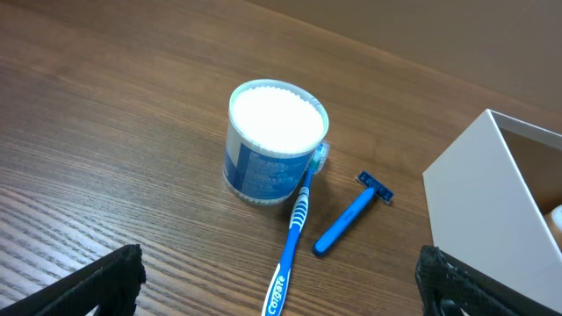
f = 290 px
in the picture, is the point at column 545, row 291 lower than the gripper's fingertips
yes
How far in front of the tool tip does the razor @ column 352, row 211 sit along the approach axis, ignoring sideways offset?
15.0 cm
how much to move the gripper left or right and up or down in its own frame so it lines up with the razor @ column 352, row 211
6.7 cm to the right, 9.2 cm down
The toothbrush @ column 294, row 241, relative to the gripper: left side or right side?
right
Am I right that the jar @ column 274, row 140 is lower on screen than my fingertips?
no
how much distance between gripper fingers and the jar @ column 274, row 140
13.0 cm
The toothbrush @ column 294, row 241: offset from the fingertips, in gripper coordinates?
1.1 cm to the right, 9.6 cm down, 11.4 cm forward
